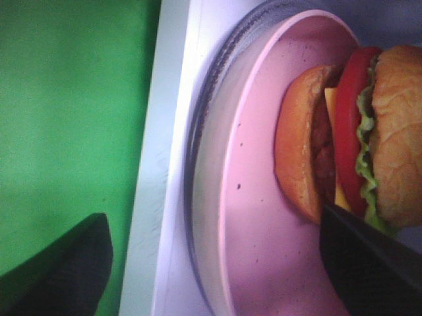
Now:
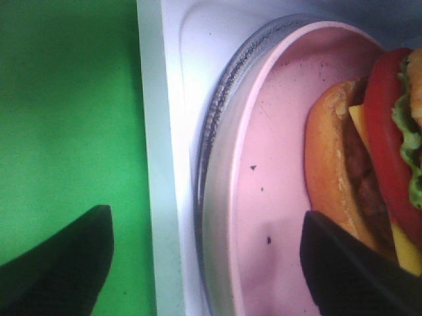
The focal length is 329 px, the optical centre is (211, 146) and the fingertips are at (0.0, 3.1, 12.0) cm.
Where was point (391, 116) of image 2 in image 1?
[356, 101]
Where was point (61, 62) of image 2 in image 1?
out of view
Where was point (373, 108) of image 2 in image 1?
[344, 92]
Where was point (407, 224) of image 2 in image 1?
[348, 187]
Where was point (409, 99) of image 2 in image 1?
[372, 90]
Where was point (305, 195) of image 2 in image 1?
[272, 155]
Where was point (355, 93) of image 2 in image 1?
[330, 77]
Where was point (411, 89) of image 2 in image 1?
[375, 83]
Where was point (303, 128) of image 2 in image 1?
[281, 99]
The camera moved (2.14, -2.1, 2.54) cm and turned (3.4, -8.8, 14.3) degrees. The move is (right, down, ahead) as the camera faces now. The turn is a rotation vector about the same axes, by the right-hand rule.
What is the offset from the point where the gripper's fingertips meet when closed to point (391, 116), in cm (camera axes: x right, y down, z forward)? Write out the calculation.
Same point in image 1: (356, 101)
Lens distortion: small
With the camera's turn undone = (356, 101) rotated by (-3.4, 8.8, -14.3) degrees = (404, 74)
Parallax in y = 74 − 116 = -42 px
Pixels from centre = 74 − 146 = -72 px
Depth = (focal length × move down − pixels from centre × move ahead) ÷ parallax = (329 × (-2.1) − (-72) × 2.54) ÷ (-42) = (-690.9 − (-182.88)) ÷ (-42) = -508.02 ÷ (-42) = 12.1 cm
Right of the camera = (x − centre x) × depth ÷ focal length = (391 − 211) × 12.1 ÷ 329 = 6.6 cm
Down from the camera = (y − centre y) × depth ÷ focal length = (116 − 146) × 12.1 ÷ 329 = -1.1 cm
From the fingertips = (right, down, depth) − fingertips = (6.6, -1.1, 12.1) − (0.0, 3.1, 12.0) = (6.6, -4.2, 0.1) cm
Is that point where the fingertips would close? no
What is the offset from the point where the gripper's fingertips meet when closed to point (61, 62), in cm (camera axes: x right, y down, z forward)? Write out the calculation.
Same point in image 1: out of view, so can't triangulate
Estimated depth ≈ 15.9 cm
Right of the camera ≈ -7.1 cm
Down from the camera ≈ -4.0 cm
From the fingertips = (right, down, depth) − fingertips = (-7.1, -4.0, 15.9) − (0.0, 3.1, 12.0) = (-7.1, -7.1, 3.9) cm
Is that point where the fingertips would close? no
